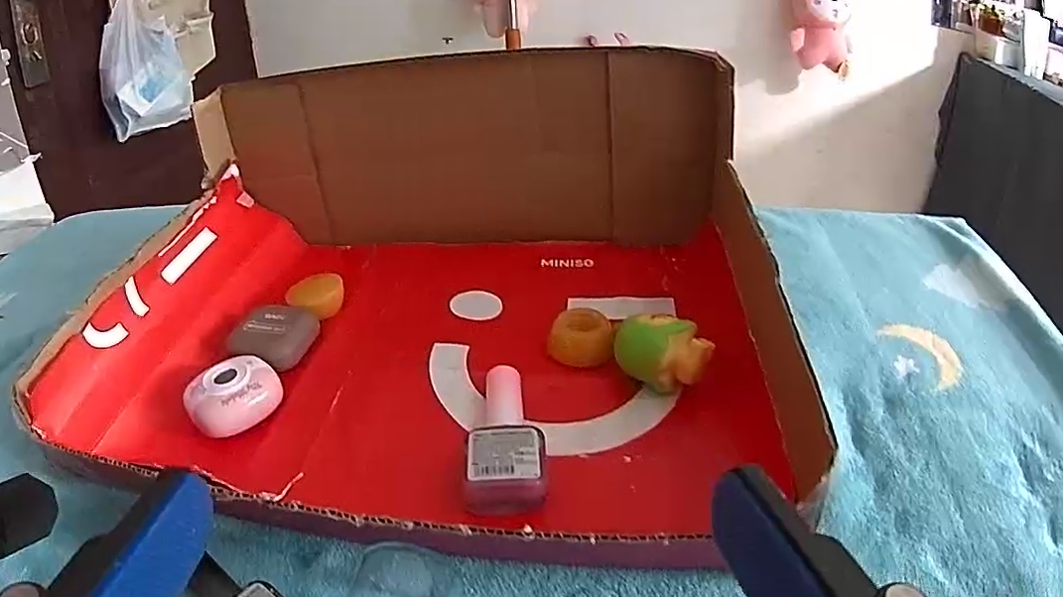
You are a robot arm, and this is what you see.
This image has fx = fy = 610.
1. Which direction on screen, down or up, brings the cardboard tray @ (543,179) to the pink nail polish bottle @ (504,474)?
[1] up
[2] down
2
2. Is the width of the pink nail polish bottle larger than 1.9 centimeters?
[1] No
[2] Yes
2
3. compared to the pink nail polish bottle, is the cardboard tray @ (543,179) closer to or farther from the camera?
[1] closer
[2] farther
2
